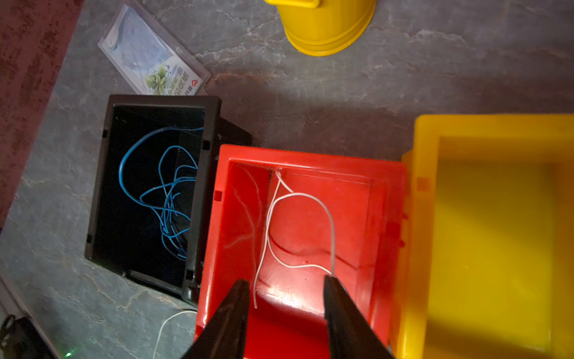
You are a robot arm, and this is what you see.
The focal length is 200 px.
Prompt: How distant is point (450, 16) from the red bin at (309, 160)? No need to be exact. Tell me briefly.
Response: Somewhere around 182 mm.

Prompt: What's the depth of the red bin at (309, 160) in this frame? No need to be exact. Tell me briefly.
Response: I'd estimate 125 mm.

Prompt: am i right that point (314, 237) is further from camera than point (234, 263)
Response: Yep

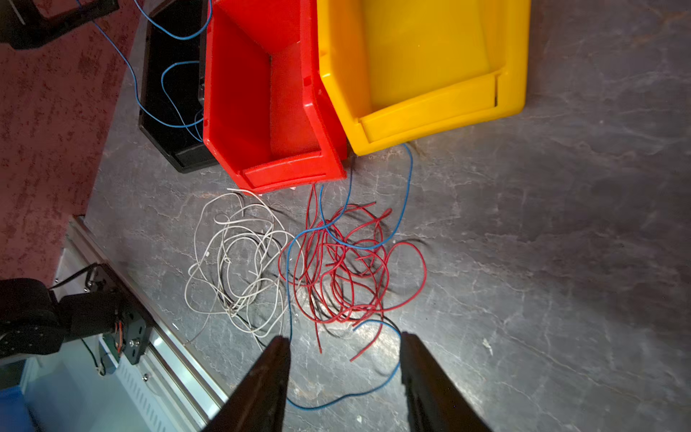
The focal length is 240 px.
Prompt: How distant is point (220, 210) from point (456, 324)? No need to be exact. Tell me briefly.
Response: Somewhere around 296 mm.

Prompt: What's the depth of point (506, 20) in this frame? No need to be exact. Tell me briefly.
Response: I'd estimate 134 mm.

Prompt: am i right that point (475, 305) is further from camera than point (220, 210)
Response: Nope

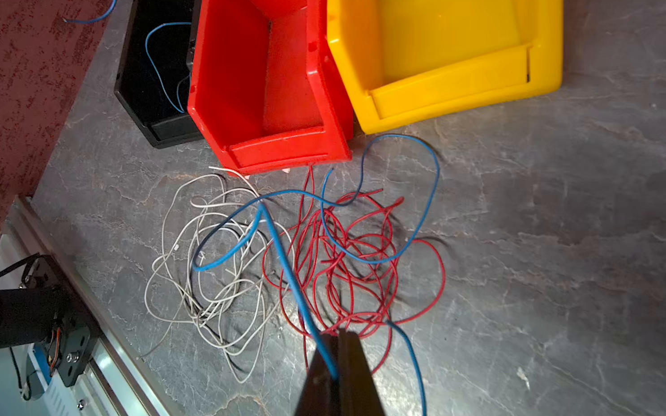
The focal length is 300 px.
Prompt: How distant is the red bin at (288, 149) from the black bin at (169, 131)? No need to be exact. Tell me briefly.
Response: Somewhere around 163 mm.

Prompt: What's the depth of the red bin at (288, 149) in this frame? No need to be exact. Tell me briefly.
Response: I'd estimate 234 mm.

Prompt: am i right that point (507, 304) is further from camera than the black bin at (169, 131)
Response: Nope

